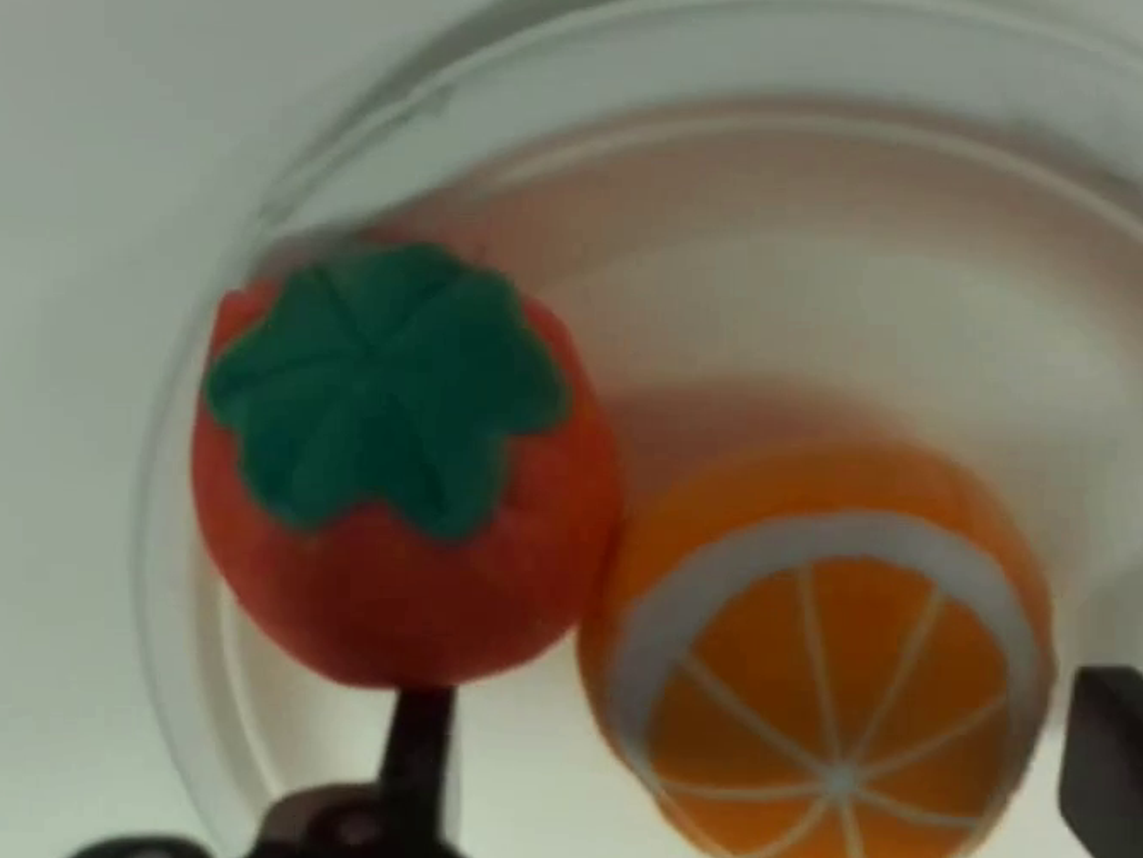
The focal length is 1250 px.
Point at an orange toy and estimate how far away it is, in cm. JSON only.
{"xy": [814, 636], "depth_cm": 13.8}
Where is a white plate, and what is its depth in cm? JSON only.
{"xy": [875, 209], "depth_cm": 14.7}
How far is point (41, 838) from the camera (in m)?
0.24
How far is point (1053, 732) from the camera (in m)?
0.17
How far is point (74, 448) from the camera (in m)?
0.20
